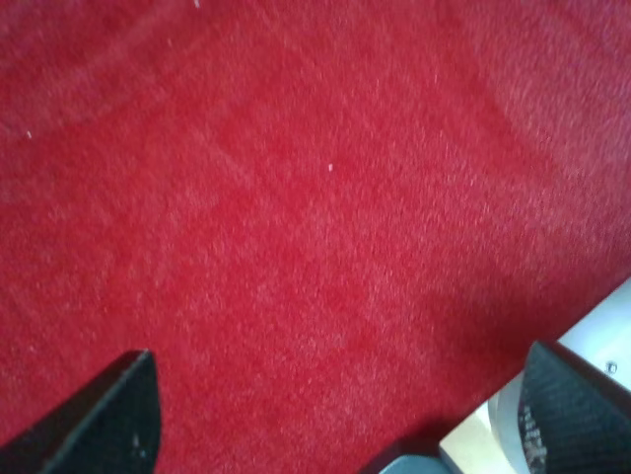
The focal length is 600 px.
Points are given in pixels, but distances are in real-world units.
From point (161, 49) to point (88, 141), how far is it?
6.1cm

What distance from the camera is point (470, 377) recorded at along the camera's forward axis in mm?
304

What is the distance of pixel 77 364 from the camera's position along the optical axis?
0.32m

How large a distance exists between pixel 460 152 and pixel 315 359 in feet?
0.42

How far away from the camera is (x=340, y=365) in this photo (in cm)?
30.9

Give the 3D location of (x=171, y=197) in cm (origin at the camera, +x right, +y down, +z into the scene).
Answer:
(-7.5, -1.8, 31.3)

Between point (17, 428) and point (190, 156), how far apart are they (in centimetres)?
16.9

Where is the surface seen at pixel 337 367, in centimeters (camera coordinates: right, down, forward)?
(1.2, 6.9, 30.9)

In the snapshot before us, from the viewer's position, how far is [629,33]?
297mm

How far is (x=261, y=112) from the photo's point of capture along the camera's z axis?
0.31 metres

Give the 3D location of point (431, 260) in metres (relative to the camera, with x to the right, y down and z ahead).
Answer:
(0.059, 0.014, 0.305)

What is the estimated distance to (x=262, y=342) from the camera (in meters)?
0.31

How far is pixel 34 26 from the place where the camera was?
0.32 metres

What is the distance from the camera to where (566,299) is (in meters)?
0.30

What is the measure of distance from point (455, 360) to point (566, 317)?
5.9cm

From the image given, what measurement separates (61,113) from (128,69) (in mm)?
42

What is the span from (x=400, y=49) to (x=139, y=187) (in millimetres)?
151

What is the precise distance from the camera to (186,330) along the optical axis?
31.2cm
